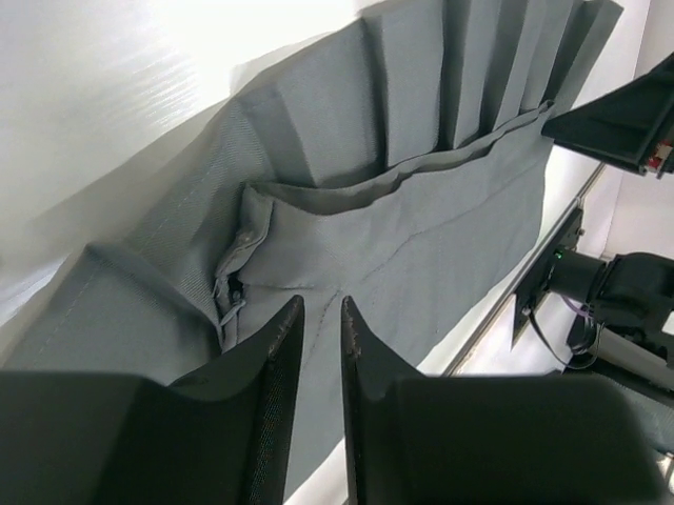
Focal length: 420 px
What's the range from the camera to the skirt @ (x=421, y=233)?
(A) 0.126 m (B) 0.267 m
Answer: (B)
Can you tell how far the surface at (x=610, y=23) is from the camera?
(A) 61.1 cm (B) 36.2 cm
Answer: (B)
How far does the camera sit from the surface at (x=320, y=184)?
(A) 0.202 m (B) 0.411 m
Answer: (A)
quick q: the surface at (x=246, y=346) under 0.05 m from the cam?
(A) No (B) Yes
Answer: (A)
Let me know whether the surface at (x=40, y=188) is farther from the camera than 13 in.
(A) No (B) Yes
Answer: (A)
